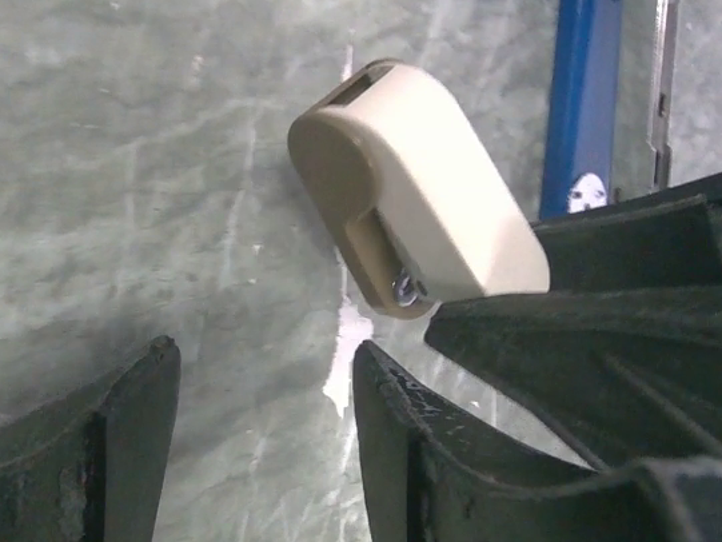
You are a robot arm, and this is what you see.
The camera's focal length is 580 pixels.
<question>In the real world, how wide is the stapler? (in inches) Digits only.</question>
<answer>1.6</answer>
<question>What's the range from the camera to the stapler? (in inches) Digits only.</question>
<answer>4.8</answer>
